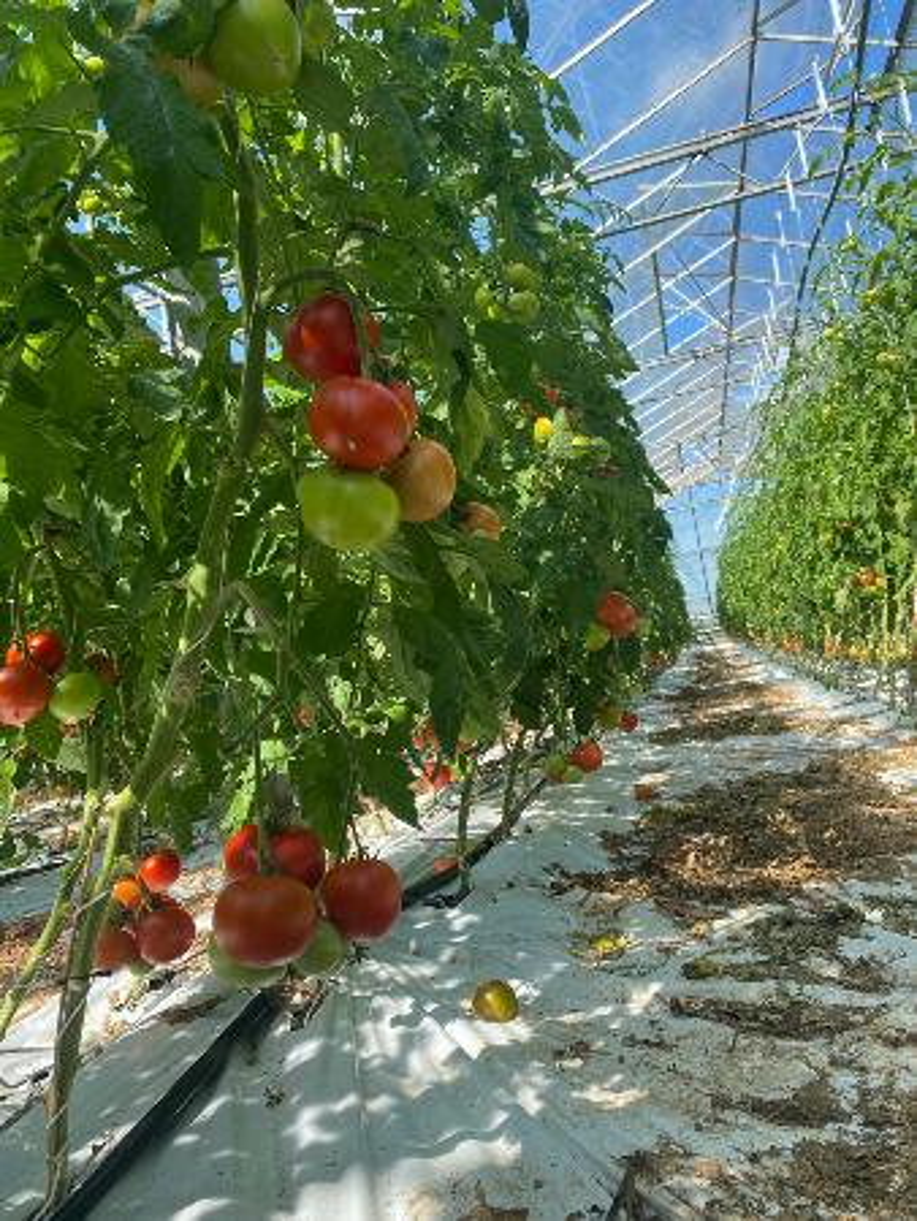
**Question:** Where along the depth axis is the red tomato at (264, 921), counting from the camera in cm? A rough figure will do. Tell me briefly.
**Answer:** Looks like 118 cm.

**Question:** distance camera the tomato cluster at (362, 435)
Report lengths in cm. A rough figure will do. Tell me briefly.
**Answer:** 106 cm.

**Question:** Compute the norm of the vector from pixel (12, 432) to the red tomato at (264, 921). Report lengths in cm. A rough figure will do. Tell me briefly.
**Answer:** Around 44 cm, point to point.

**Question:** From the camera, how far is the plant stem at (183, 668) in cm? A rough figure will do. Tell me briefly.
**Answer:** Depth: 121 cm.

**Question:** How far does the green leaf at (161, 145) lie from the point of view of this shot in cm? A rough figure will do. Tell me briefly.
**Answer:** It's about 95 cm away.

**Question:** How far into the scene is the green tomato at (348, 508), counting from the camera in cm? A rough figure will do. Tell me briefly.
**Answer:** Approximately 106 cm.

**Question:** Compare the depth of pixel (177, 131) and pixel (348, 614); which is closer to the camera? Tell me briefly.
**Answer:** That would be pixel (177, 131).

